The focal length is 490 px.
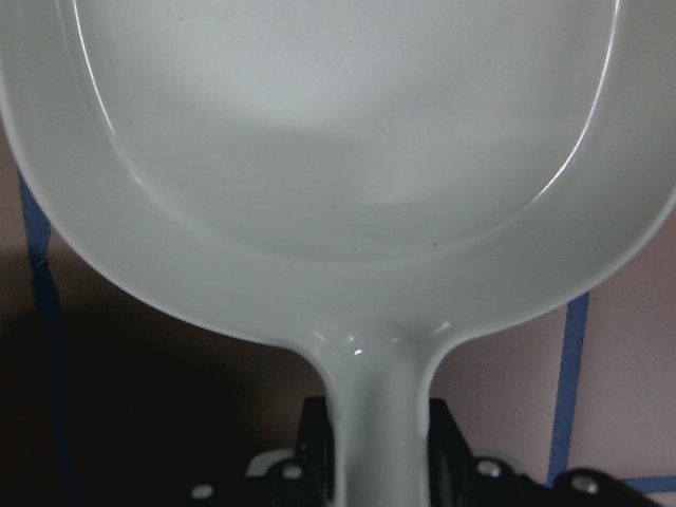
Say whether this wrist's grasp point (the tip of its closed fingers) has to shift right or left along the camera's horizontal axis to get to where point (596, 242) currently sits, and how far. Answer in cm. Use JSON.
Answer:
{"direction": "right", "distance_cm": 7.5}

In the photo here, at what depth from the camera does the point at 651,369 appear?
24.1cm

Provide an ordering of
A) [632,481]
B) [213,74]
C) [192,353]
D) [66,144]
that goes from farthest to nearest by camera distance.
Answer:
1. [632,481]
2. [192,353]
3. [213,74]
4. [66,144]

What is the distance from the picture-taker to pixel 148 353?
0.716ft

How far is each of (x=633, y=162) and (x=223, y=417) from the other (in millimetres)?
198

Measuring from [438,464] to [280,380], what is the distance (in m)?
0.109

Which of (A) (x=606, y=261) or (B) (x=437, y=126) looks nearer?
(A) (x=606, y=261)

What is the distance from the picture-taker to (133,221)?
17.4 centimetres

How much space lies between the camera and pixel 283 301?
0.572 ft

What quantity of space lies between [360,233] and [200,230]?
0.064 m

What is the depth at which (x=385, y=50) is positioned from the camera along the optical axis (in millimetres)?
187

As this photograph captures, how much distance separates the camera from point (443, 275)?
18.5cm

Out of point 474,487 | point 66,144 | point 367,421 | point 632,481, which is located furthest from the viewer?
point 632,481

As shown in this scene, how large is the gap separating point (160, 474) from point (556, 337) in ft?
0.650

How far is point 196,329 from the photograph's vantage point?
0.715 ft

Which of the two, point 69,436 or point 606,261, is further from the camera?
point 69,436

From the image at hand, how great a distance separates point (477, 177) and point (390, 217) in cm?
3.8

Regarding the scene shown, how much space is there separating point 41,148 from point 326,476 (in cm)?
13.0

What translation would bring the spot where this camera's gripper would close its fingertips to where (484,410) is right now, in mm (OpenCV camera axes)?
(58, 19, 79)

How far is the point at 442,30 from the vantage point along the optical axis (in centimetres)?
18.4

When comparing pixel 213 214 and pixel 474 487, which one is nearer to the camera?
pixel 474 487

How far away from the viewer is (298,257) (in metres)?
0.198

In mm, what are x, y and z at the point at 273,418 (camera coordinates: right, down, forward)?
(-31, 77, 229)

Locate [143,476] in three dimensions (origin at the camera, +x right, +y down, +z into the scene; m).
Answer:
(-0.093, 0.105, 0.230)

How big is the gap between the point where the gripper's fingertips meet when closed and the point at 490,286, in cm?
6.2

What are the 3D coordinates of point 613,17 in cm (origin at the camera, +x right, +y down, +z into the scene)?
(9.9, -8.6, 17.7)

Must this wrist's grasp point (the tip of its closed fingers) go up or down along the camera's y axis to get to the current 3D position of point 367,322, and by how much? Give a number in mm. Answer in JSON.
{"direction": "up", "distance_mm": 34}
